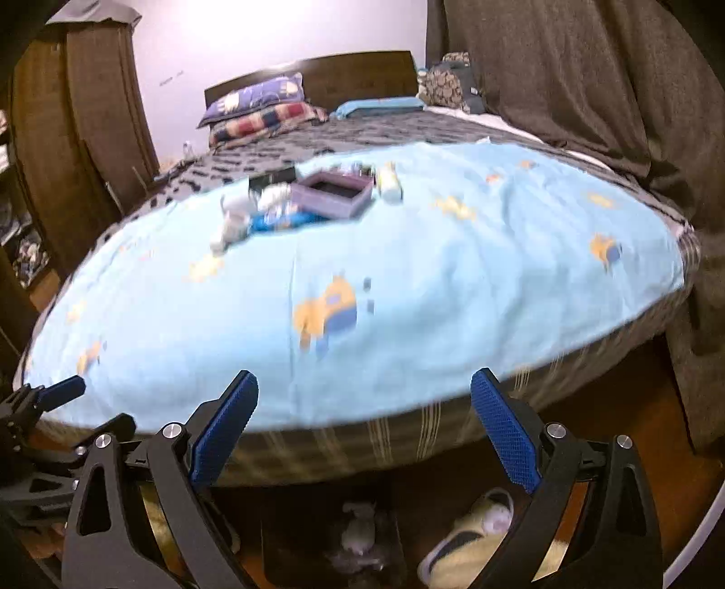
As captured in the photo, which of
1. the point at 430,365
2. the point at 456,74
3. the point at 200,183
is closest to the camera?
the point at 430,365

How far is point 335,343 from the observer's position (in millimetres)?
187

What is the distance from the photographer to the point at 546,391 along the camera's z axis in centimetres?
21.7

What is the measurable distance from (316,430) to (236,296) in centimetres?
13.2

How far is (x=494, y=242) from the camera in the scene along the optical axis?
0.734 ft

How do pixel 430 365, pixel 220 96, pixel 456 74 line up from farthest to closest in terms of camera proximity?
pixel 220 96
pixel 456 74
pixel 430 365

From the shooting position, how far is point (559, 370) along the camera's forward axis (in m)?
0.20

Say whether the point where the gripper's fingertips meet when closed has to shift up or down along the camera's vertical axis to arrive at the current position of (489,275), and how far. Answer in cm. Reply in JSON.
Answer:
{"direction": "up", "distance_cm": 5.4}

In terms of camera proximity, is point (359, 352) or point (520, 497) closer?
point (359, 352)

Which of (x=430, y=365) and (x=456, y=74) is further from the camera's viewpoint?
(x=456, y=74)

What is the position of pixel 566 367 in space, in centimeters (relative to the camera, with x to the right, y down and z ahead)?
(18.8, 6.4, 20.0)

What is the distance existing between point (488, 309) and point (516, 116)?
1.26m

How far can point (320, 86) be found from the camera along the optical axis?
4.763 ft

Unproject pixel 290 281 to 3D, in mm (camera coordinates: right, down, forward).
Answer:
(-59, -14, 229)

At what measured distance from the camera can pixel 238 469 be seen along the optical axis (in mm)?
209

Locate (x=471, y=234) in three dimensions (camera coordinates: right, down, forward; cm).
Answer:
(9.9, -5.7, 23.3)

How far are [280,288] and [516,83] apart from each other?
1.35 m

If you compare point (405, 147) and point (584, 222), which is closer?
point (584, 222)

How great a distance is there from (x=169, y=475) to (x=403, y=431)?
180 mm

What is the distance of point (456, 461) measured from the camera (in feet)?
1.66

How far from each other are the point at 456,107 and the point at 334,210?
1627 mm

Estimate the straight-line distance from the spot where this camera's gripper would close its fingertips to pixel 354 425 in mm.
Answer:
76

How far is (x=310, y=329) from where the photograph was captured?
0.19m

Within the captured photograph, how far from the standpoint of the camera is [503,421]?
7.7 cm

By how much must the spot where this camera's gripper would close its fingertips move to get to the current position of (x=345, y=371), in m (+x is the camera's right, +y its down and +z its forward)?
(-0.012, 0.012, 0.053)

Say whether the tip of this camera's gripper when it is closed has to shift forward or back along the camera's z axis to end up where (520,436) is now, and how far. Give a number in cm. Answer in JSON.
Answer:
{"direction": "back", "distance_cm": 6.6}

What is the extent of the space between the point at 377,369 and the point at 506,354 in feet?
0.32
